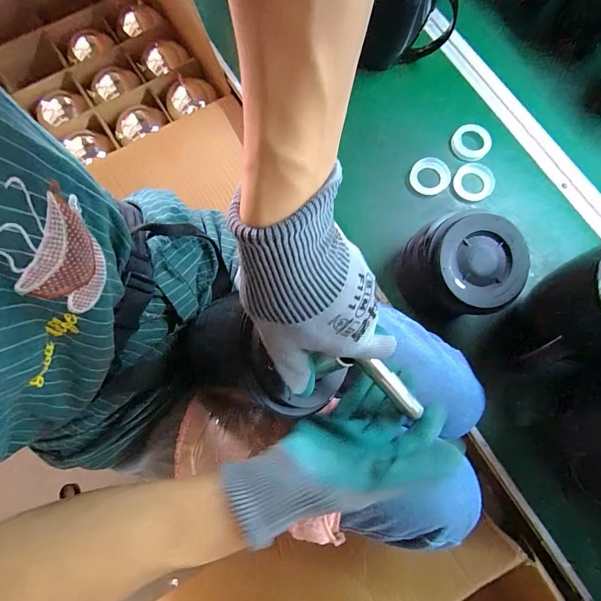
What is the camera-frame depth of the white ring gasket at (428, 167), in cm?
53.6
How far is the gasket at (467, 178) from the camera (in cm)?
53.7
